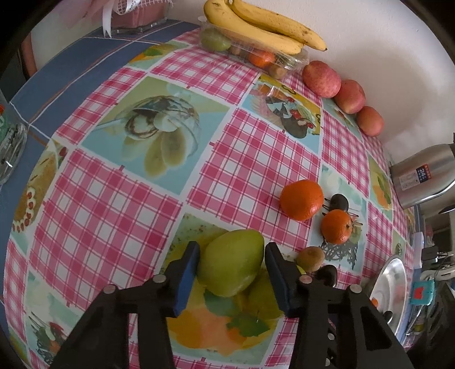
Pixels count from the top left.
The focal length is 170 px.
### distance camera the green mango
10.1 cm.

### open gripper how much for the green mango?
4.0 cm.

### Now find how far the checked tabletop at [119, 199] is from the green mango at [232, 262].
9.7 cm.

